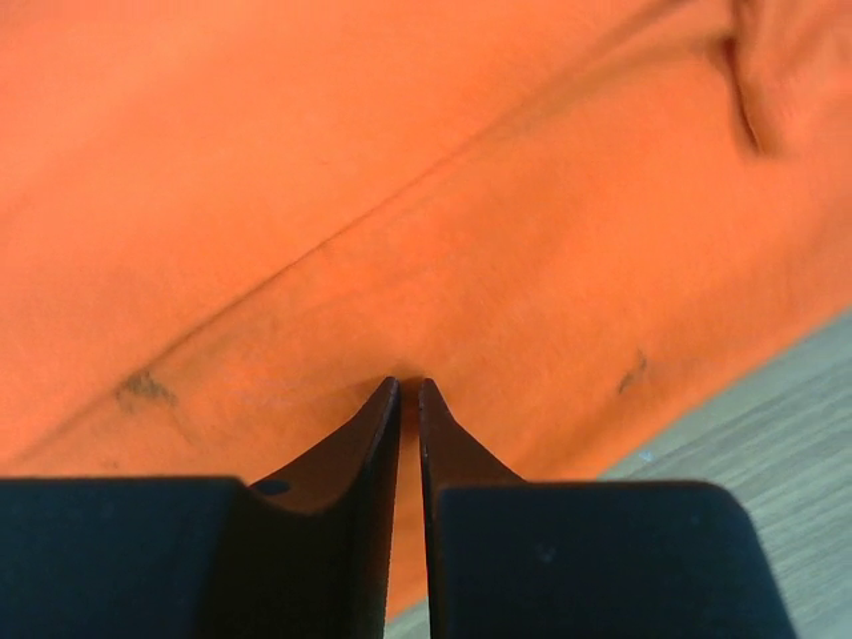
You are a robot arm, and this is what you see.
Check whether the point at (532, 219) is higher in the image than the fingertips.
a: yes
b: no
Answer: a
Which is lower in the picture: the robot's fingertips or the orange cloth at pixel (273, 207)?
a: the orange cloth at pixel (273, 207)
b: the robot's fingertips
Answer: b
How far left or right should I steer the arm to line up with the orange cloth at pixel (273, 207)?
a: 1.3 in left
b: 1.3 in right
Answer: a
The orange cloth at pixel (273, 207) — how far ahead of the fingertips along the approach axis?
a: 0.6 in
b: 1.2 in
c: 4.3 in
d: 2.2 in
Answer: b
